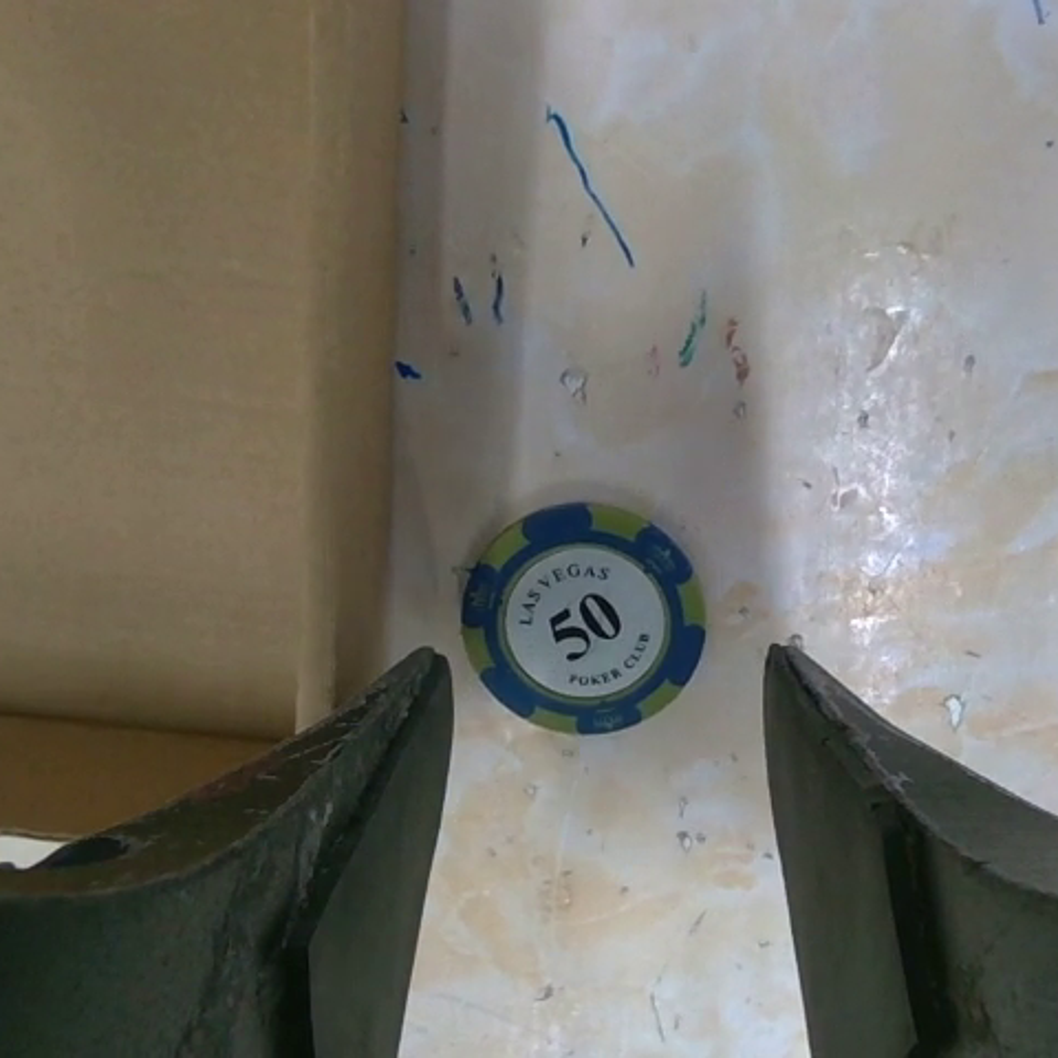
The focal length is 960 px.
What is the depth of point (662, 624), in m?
0.158
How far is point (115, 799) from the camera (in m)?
0.147
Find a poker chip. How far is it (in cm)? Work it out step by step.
Location: (583, 596)
Edges: (461, 618), (704, 618)
Apparent size = 704 − 461 = 243 px
Real size ≈ 4.0 cm
Distance from the camera = focal length × real size ÷ apparent size = 960 × 4.0 ÷ 243 = 15.8 cm
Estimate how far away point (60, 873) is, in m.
0.065
